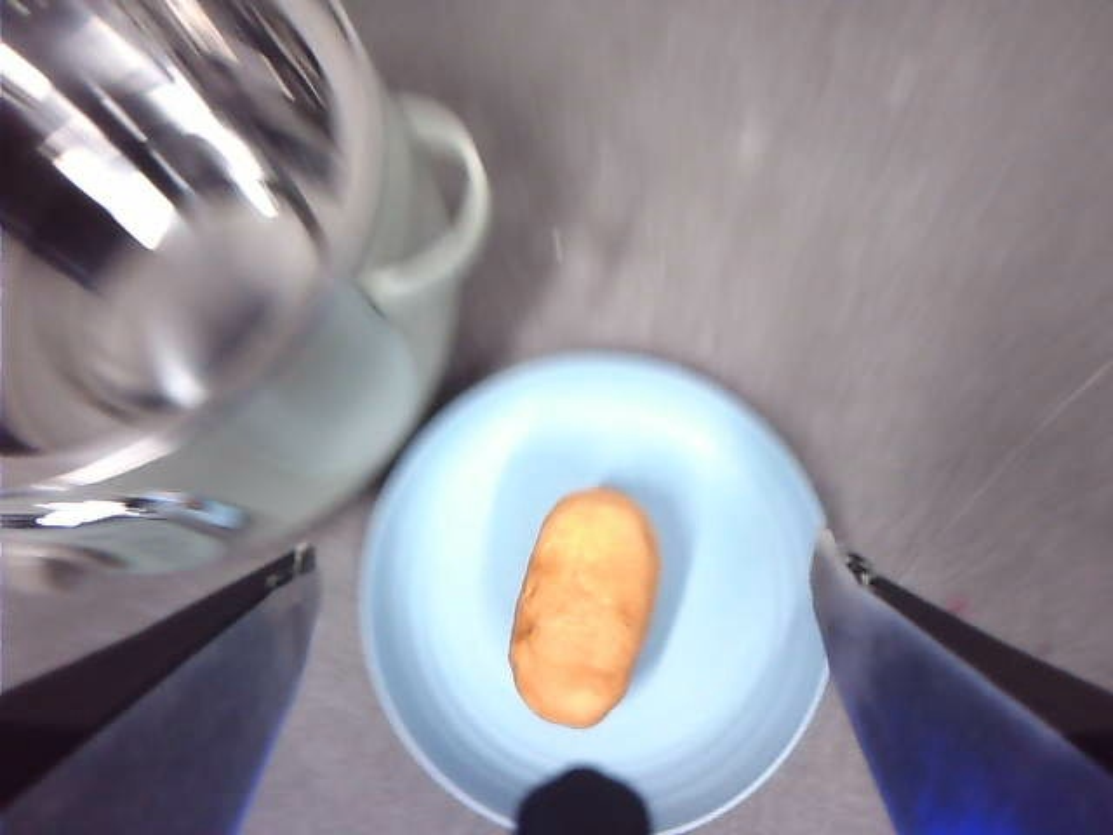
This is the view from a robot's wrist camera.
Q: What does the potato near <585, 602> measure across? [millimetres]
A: 52
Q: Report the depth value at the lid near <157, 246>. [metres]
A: 0.403
